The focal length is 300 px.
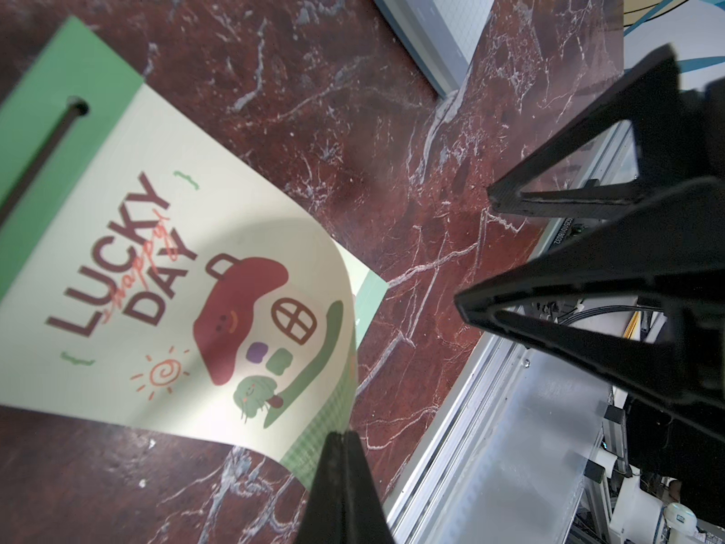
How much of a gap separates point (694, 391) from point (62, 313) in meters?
0.181

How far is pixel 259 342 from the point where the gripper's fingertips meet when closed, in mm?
55

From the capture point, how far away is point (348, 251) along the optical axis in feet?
0.544

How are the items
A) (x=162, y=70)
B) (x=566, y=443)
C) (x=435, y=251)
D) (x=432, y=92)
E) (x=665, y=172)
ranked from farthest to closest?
1. (x=566, y=443)
2. (x=435, y=251)
3. (x=432, y=92)
4. (x=665, y=172)
5. (x=162, y=70)

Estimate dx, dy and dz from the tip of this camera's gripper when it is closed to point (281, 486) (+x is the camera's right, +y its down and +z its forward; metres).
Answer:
(-0.037, 0.057, 0.064)

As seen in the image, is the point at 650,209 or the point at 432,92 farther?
the point at 432,92

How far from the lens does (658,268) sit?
0.235ft

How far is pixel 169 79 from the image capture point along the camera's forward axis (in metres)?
0.101

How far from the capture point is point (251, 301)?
126mm

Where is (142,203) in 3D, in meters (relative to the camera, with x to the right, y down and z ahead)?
(-0.075, -0.022, 0.098)

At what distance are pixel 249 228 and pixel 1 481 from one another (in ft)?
0.351

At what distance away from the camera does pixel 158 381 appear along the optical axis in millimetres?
107

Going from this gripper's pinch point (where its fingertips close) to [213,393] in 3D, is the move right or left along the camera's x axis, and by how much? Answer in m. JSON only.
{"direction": "left", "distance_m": 0.054}

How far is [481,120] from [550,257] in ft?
0.561

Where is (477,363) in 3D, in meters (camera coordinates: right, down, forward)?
(0.103, 0.077, 0.283)

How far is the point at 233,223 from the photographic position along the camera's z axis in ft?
0.390

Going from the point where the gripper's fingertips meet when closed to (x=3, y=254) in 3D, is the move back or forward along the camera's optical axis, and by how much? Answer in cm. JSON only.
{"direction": "back", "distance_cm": 1.7}

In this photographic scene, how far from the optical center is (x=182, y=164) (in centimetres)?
10.5

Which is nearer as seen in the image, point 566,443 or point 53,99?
point 53,99

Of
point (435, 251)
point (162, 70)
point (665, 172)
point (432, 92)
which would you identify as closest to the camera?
point (162, 70)

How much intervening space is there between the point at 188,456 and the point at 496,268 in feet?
0.854

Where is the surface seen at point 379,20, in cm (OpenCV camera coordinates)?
(0.8, -12.1, 15.7)

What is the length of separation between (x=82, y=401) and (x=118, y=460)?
1.10 inches

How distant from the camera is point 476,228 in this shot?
24.8cm

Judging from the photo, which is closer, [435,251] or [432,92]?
[432,92]

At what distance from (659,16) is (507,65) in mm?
383

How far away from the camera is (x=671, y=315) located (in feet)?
0.275
